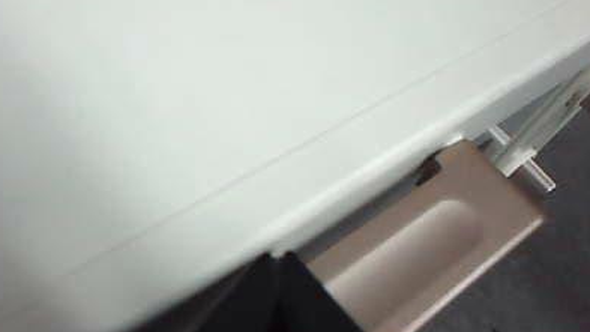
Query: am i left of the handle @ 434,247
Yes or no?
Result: yes
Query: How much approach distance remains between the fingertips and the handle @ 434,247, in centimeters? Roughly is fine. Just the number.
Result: 2
